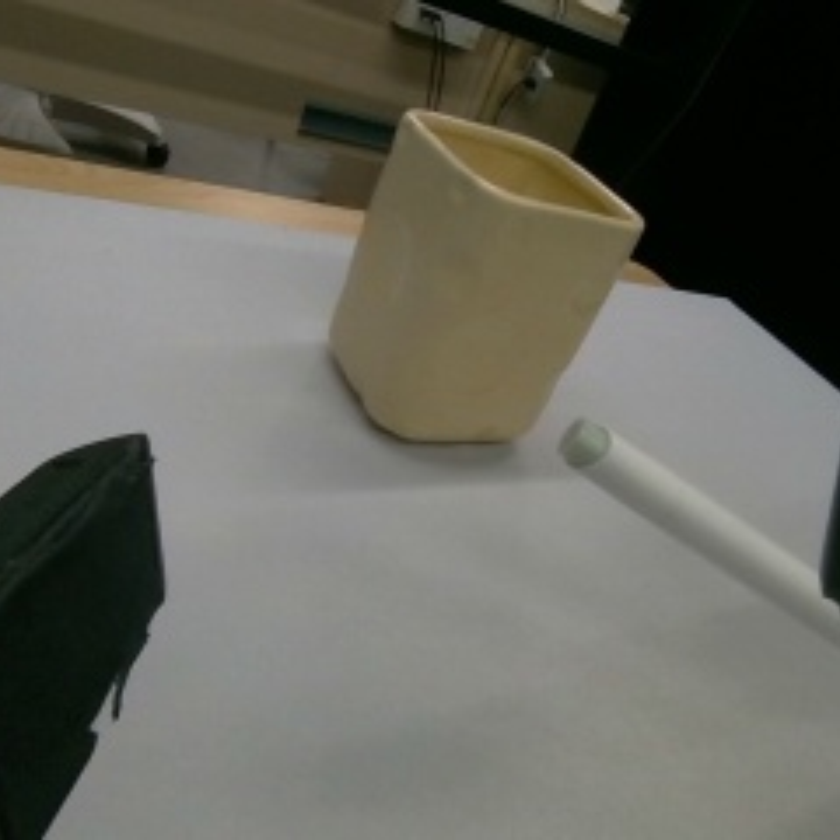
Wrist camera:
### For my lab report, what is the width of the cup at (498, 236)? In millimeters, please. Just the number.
98

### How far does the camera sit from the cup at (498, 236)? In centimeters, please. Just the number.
24.9

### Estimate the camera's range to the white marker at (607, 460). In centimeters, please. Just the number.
17.6

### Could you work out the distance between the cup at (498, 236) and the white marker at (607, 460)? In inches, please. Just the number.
4.0

